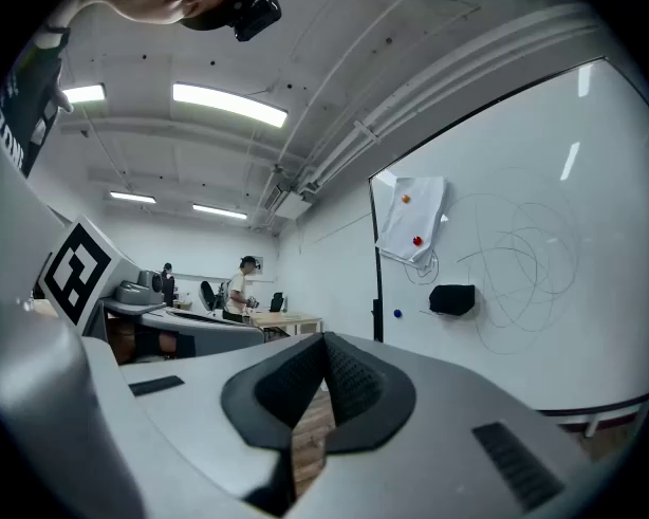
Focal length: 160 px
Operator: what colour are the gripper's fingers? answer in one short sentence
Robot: the gripper's fingers are black.
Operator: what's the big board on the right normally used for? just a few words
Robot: writing and drawing with markers
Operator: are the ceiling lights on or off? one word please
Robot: on
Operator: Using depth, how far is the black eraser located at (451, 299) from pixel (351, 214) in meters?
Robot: 2.083 metres
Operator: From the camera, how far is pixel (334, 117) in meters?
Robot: 1.809 metres
